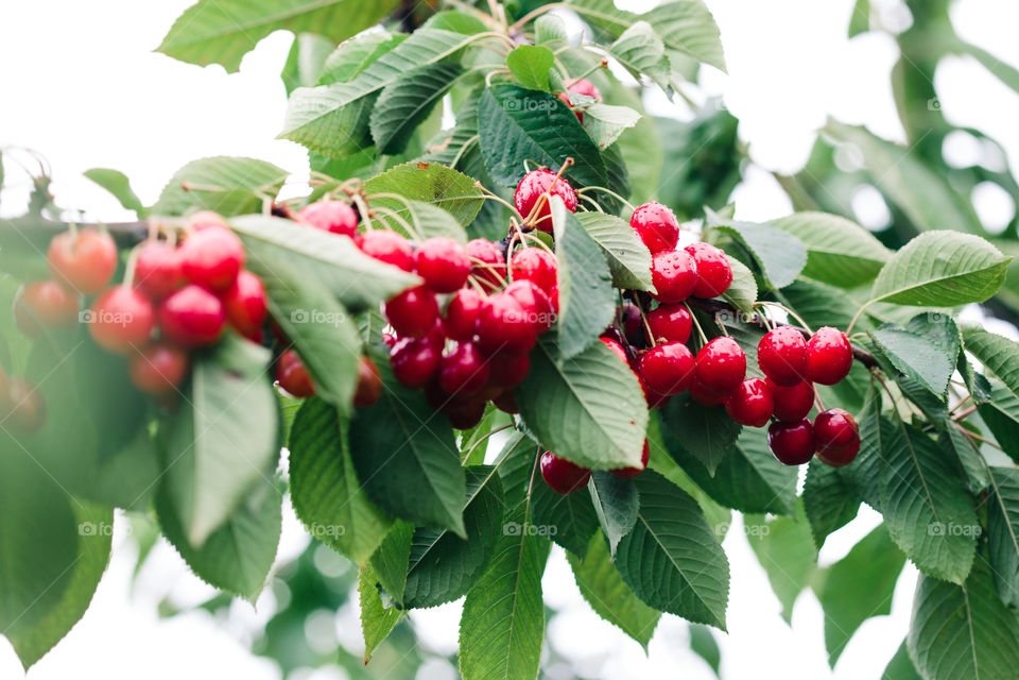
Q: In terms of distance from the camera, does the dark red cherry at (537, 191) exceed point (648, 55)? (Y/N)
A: N
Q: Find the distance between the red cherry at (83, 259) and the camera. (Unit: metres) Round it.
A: Approx. 0.34 m
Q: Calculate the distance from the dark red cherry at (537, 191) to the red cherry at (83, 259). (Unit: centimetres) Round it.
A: Approx. 20 cm
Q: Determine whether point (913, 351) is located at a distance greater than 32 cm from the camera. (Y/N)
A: Y
